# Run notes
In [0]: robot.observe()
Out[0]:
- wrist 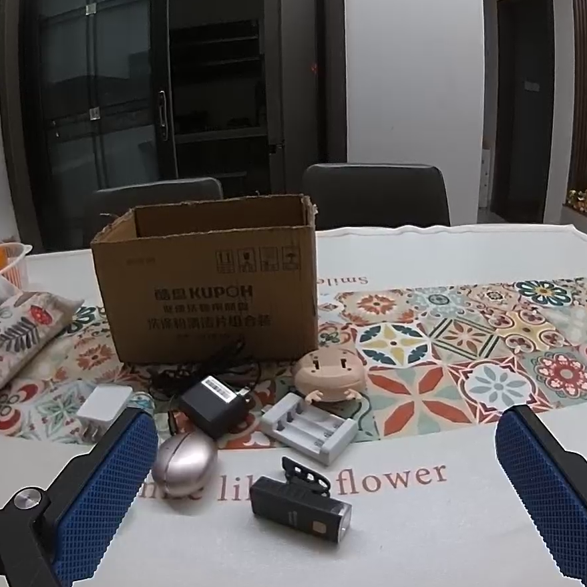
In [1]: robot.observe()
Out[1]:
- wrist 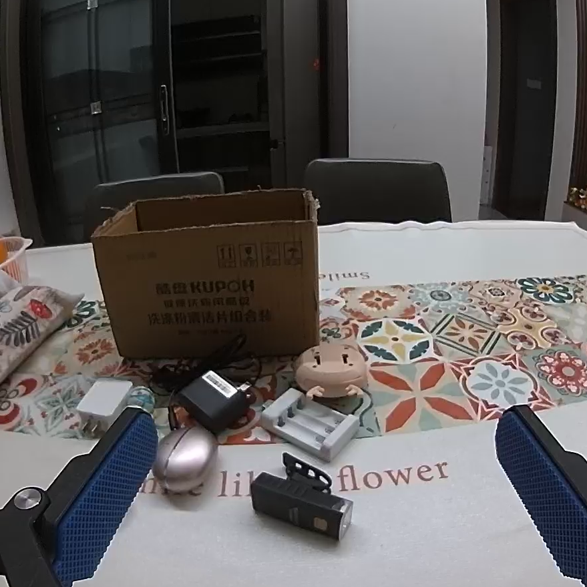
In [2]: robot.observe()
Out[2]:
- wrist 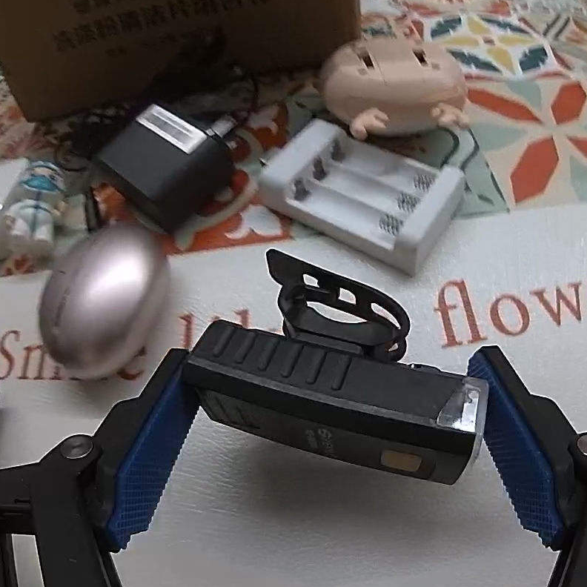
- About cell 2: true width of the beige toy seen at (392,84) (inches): 2.6
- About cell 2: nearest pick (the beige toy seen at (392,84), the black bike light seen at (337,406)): black bike light
